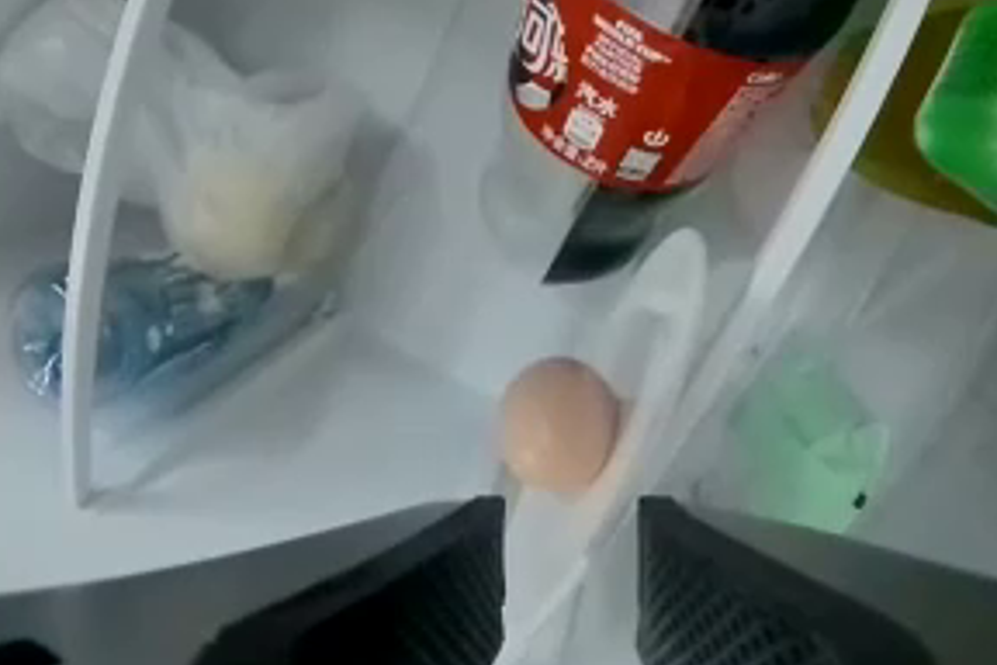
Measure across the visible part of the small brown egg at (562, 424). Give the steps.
Real span ≈ 4.3 cm
Endpoints: (562, 358), (562, 493)
Apparent span = 493 − 358 = 135 px
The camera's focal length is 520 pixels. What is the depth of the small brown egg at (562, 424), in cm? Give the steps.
Depth = focal length × real span / apparent span = 520 × 4.3 / 135 = 16.6 cm
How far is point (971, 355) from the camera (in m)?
0.374
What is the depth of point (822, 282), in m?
0.387
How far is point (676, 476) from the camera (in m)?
0.442
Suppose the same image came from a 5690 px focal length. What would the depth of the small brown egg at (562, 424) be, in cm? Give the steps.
Depth = focal length × real span / apparent span = 5690 × 4.3 / 135 = 181.2 cm
